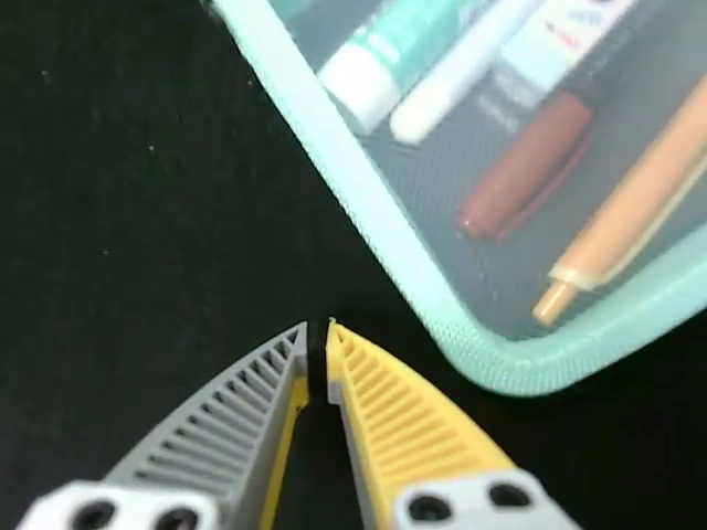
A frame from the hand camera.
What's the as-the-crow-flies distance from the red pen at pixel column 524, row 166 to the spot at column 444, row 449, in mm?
Roughly 83 mm in a straight line.
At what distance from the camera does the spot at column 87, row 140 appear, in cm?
The depth is 14.7 cm.
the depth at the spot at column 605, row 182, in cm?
It's 13.4 cm away.
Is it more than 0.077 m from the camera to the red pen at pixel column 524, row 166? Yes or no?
Yes.
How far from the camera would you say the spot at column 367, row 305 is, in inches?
Roughly 5.4 in from the viewpoint.
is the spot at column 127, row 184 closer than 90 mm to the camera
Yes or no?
No.
